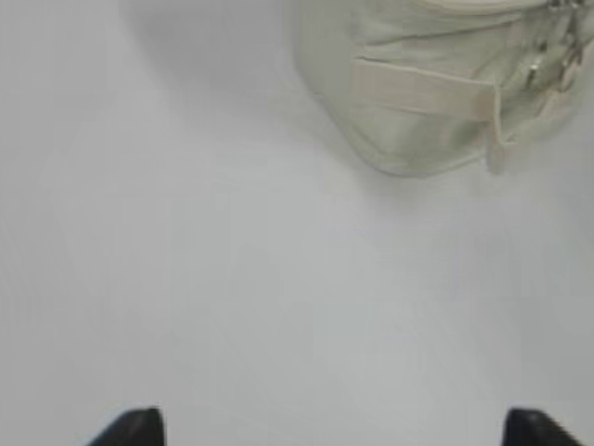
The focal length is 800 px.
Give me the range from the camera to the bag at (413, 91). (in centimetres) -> I'd say 43.1 cm.
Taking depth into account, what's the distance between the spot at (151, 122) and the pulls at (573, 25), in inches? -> approx 10.2 in
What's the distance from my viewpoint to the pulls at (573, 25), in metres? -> It's 0.417 m away.
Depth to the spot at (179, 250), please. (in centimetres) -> Around 46.3 cm.
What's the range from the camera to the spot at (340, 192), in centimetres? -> 48.7 cm, roughly.
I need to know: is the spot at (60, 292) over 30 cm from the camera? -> Yes.
